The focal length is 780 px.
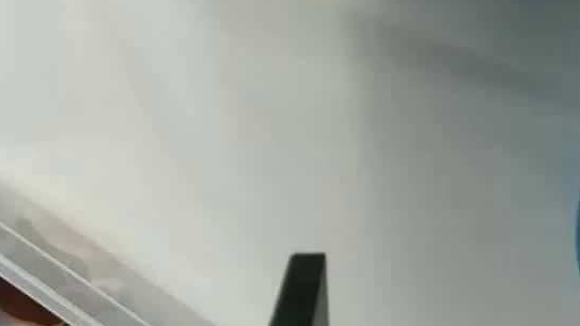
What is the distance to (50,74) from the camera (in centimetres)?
50.2

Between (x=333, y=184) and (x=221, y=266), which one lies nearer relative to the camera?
(x=333, y=184)

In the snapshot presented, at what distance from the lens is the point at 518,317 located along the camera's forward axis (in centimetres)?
42.3

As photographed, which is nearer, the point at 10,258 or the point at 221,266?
the point at 10,258

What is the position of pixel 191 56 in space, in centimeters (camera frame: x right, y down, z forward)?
(-5.6, -6.2, 47.0)

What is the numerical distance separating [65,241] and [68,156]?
0.052 m

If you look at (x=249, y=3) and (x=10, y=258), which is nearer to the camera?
(x=10, y=258)

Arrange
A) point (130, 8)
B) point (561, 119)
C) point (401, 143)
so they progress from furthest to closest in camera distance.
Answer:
point (130, 8) > point (401, 143) > point (561, 119)

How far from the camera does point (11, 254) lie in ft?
1.394

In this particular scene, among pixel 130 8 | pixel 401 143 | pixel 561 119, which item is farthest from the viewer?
pixel 130 8

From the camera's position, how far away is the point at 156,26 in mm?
475

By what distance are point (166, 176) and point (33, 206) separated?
93 millimetres

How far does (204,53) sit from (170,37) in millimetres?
23

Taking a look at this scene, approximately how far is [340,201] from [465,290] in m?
0.087

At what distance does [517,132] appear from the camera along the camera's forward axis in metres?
0.411

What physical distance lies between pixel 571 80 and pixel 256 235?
0.661ft

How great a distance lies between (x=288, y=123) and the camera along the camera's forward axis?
1.493ft

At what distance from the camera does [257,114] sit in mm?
461

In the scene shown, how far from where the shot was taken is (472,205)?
0.424 meters

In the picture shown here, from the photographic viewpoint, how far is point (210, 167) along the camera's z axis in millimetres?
475

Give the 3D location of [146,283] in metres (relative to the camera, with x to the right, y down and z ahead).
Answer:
(-0.087, 0.075, 0.498)

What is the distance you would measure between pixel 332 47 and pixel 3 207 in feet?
0.750

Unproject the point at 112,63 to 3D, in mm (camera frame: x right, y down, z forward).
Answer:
(-104, -59, 488)
